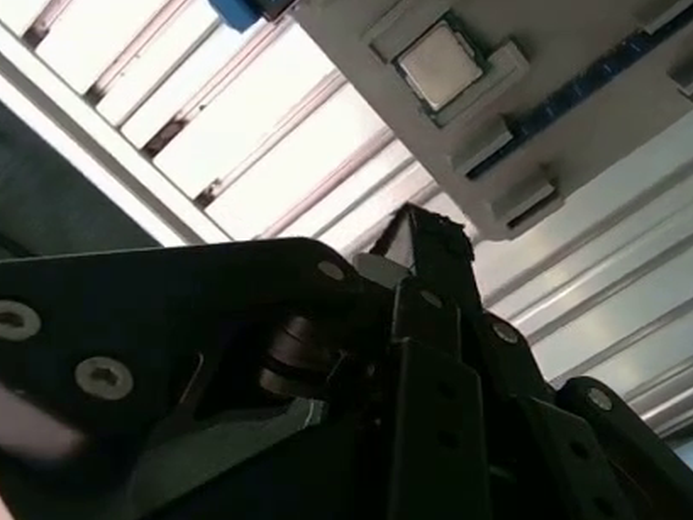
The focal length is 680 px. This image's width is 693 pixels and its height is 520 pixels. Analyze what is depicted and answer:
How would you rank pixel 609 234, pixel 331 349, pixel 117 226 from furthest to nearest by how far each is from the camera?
1. pixel 117 226
2. pixel 609 234
3. pixel 331 349

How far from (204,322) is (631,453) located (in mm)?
71

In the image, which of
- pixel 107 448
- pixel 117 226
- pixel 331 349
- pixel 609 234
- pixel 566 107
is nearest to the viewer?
pixel 107 448

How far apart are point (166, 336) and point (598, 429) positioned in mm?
72

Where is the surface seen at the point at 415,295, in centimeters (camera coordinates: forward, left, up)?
(11.9, -1.2, -0.6)

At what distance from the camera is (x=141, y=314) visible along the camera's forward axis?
0.086m

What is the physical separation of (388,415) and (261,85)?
0.994 feet

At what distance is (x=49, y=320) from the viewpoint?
78 millimetres

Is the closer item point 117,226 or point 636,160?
point 636,160

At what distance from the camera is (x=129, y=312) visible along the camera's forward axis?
0.086 metres

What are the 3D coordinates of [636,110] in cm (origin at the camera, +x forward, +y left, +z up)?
(34.0, -14.8, 7.6)

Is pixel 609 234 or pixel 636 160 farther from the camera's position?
pixel 609 234

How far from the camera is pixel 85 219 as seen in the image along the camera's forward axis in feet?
4.466

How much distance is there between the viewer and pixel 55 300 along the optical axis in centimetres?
8.2

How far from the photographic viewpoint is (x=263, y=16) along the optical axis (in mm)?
191

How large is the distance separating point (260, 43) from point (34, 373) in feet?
1.007

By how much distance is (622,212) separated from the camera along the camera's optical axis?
0.376 meters

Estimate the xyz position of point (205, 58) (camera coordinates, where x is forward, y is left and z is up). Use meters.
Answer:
(0.359, 0.073, 0.105)

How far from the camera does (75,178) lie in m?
1.322

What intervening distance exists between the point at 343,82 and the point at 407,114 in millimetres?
38

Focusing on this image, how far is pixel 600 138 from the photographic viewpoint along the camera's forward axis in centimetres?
34.8

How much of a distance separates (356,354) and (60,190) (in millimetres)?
1351

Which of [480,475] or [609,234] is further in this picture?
[609,234]
